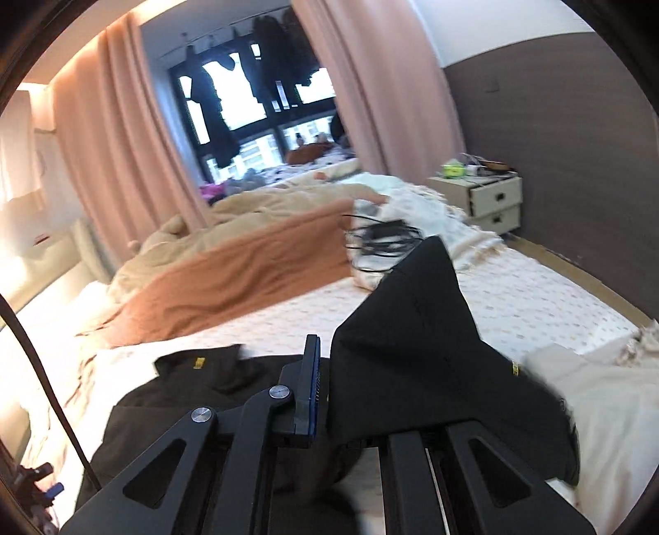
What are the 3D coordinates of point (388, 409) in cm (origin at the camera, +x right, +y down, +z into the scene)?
(1.9, 4.0, 6.9)

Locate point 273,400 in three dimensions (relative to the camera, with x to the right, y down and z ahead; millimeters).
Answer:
(-16, 38, 73)

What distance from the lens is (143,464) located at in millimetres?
39

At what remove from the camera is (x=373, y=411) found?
6.9 centimetres

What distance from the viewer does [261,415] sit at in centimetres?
6.5

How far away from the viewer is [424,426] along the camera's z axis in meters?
0.06

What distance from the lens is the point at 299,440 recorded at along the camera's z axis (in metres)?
0.06

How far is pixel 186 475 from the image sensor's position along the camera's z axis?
0.04m

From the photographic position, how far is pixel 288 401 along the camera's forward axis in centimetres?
7.4

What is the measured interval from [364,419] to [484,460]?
39 millimetres

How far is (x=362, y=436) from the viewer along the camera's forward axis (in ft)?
0.21

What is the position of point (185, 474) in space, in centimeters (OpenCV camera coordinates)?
(-3.2, 4.6, 4.0)

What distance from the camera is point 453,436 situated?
55mm

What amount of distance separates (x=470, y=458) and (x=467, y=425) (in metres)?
0.01
